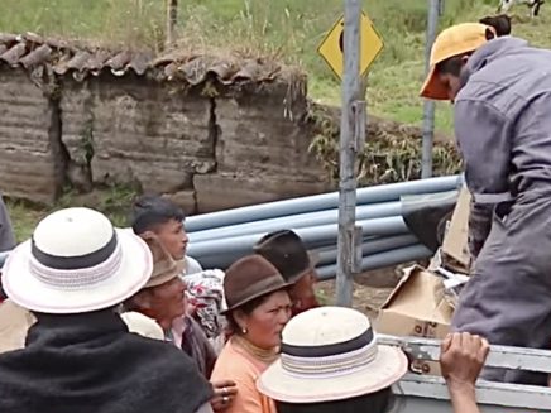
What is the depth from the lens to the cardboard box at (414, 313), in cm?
380.5
